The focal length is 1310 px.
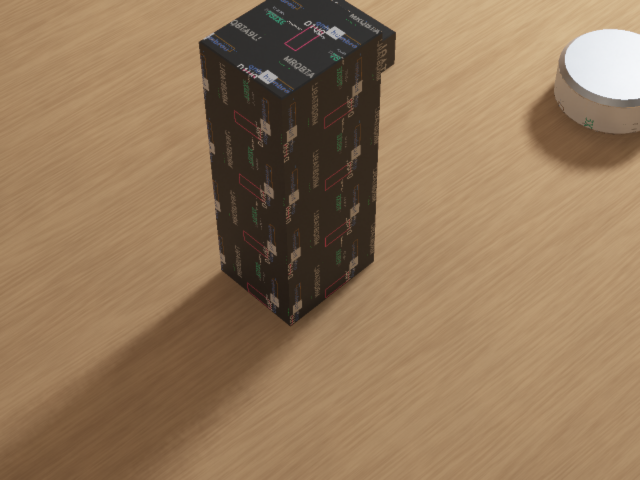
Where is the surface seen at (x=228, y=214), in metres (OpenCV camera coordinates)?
(-0.058, -0.016, 0.825)

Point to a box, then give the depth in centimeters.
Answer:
(293, 149), 73.4 centimeters

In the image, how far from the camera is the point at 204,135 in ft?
3.169

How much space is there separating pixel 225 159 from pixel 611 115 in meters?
0.313

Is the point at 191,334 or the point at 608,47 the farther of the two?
the point at 608,47

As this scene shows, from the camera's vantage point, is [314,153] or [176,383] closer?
[314,153]

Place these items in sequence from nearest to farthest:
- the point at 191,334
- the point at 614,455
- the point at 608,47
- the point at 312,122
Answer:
the point at 312,122 < the point at 614,455 < the point at 191,334 < the point at 608,47

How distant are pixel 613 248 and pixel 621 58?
160 mm

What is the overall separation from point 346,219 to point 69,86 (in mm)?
293

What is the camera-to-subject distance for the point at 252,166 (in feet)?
2.509

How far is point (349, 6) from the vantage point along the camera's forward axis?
1.010 m

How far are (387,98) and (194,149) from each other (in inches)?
5.99

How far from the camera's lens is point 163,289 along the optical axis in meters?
0.871

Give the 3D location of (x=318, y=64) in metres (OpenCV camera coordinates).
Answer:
(-0.001, -0.096, 0.716)

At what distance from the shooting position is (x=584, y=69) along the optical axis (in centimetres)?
95.9

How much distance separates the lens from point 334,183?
0.788m

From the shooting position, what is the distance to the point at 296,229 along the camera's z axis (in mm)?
786

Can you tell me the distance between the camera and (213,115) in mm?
765
